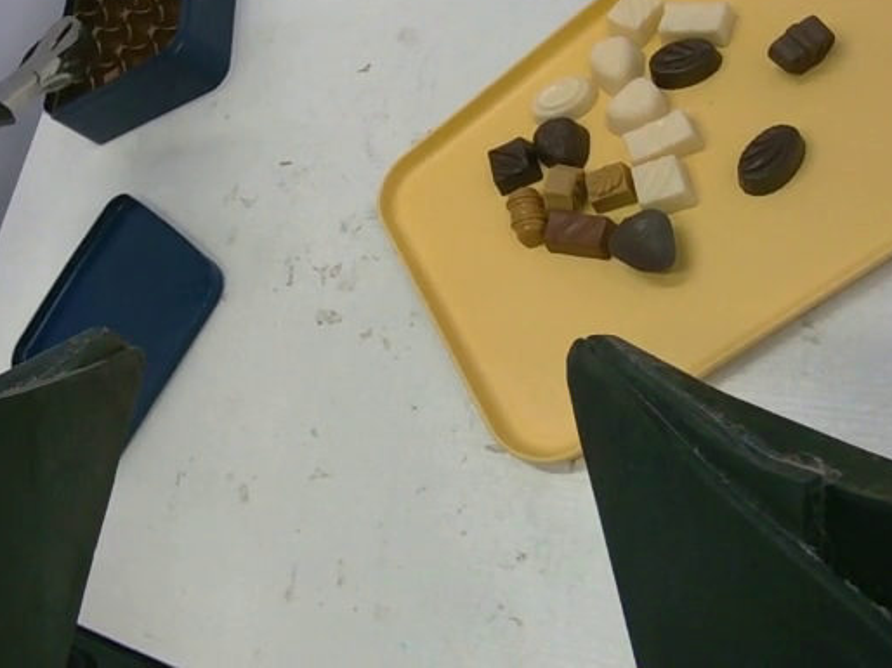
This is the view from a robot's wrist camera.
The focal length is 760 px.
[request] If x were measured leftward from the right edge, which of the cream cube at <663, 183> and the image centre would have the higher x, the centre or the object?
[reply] the centre
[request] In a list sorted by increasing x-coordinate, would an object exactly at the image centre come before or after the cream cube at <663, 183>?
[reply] before
